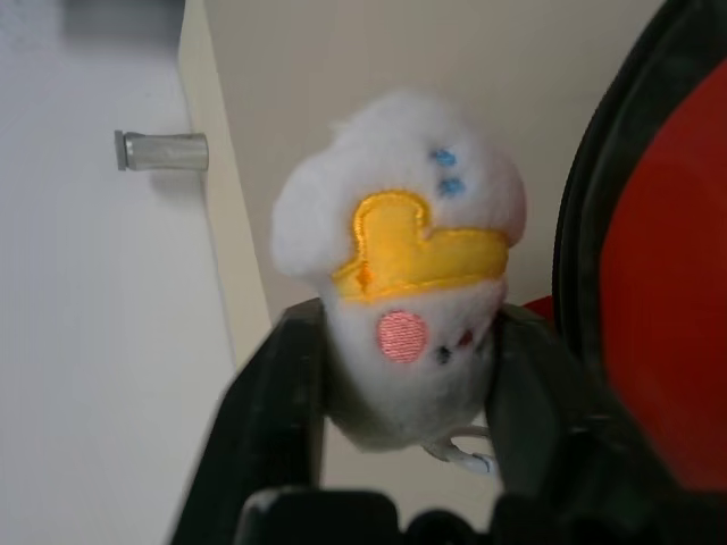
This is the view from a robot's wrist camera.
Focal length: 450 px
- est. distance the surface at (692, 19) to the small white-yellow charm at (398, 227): 8.9 cm
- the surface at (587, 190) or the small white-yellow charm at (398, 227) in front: the small white-yellow charm at (398, 227)
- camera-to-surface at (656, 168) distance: 10.9 cm
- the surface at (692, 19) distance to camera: 10.0 cm
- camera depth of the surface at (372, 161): 7.6 cm
